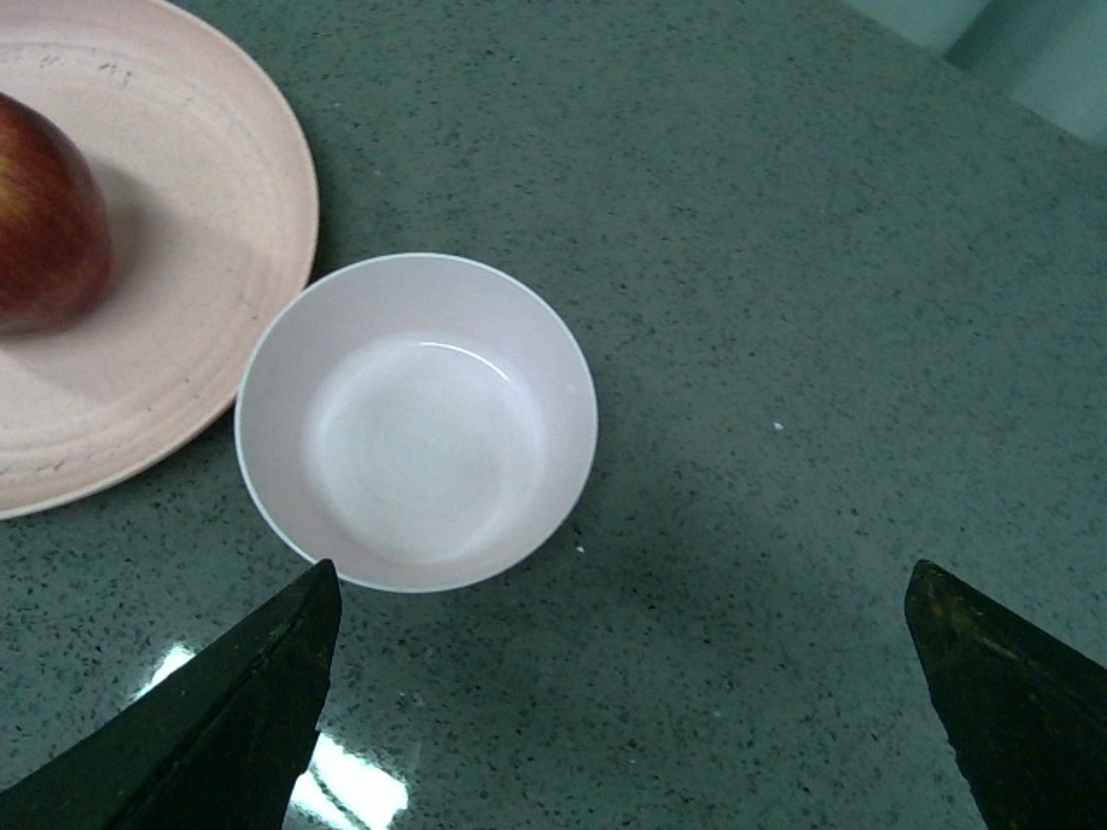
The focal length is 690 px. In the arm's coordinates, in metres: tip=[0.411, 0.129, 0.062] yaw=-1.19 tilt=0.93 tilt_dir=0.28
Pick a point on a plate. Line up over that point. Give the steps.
Plate: at (194, 146)
Where the gripper would land: (511, 658)
Error right in the image ≈ -0.143 m
Error up in the image ≈ 0.198 m
Image right, in the arm's axes = (cos(yaw), sin(yaw)) = (cos(-1.19), sin(-1.19)) = (0.372, -0.928)
Image up, in the arm's axes = (-sin(yaw), cos(yaw)) = (0.928, 0.372)
Move = error right * image right + error up * image up = -0.143 * (0.372, -0.928) + 0.198 * (0.928, 0.372) = (0.131, 0.206) m
Target = tip + move = (0.411, 0.129) + (0.131, 0.206) = (0.542, 0.335) m
Length of the move = sqrt(0.131^2 + 0.206^2) = 0.244 m
Lined up before the move (within 0.02 m)? 0.244 >= 0.02, so no
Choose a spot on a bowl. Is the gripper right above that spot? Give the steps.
Bowl: at (417, 407)
Where the gripper would land: (511, 658)
Error right in the image ≈ -0.041 m
Error up in the image ≈ 0.092 m
Image right, in the arm's axes = (cos(yaw), sin(yaw)) = (cos(-1.19), sin(-1.19)) = (0.372, -0.928)
Image up, in the arm's axes = (-sin(yaw), cos(yaw)) = (0.928, 0.372)
Move = error right * image right + error up * image up = -0.041 * (0.372, -0.928) + 0.092 * (0.928, 0.372) = (0.070, 0.072) m
Target = tip + move = (0.411, 0.129) + (0.070, 0.072) = (0.481, 0.201) m
Length of the move = sqrt(0.070^2 + 0.072^2) = 0.100 m
Lined up (within 0.02 m)? 0.100 >= 0.02, so no
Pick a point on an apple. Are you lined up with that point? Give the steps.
Apple: at (56, 237)
Where the gripper would land: (511, 658)
Error right in the image ≈ -0.158 m
Error up in the image ≈ 0.120 m
Image right, in the arm's axes = (cos(yaw), sin(yaw)) = (cos(-1.19), sin(-1.19)) = (0.372, -0.928)
Image up, in the arm's axes = (-sin(yaw), cos(yaw)) = (0.928, 0.372)
Move = error right * image right + error up * image up = -0.158 * (0.372, -0.928) + 0.120 * (0.928, 0.372) = (0.053, 0.191) m
Target = tip + move = (0.411, 0.129) + (0.053, 0.191) = (0.464, 0.320) m
Length of the move = sqrt(0.053^2 + 0.191^2) = 0.198 m
Lined up (within 0.02 m)? 0.198 >= 0.02, so no
